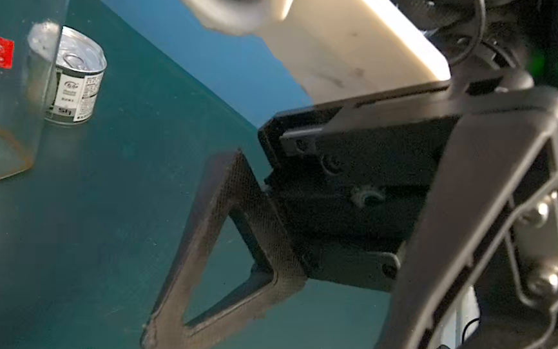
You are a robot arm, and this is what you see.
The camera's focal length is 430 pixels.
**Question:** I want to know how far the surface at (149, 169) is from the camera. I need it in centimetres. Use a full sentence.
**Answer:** Seen from the camera, the surface at (149, 169) lies at a depth of 45.8 centimetres.

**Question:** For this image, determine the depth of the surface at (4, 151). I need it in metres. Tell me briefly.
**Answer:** The surface at (4, 151) is at a depth of 0.338 metres.

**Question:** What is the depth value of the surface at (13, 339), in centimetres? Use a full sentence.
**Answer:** The surface at (13, 339) has a depth from the camera of 27.5 centimetres.

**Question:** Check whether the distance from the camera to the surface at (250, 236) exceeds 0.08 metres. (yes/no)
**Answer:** Yes

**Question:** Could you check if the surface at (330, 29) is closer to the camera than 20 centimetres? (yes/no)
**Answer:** Yes

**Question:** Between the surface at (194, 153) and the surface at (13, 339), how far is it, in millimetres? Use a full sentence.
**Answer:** The direct distance between the surface at (13, 339) and the surface at (194, 153) works out to 282 millimetres.

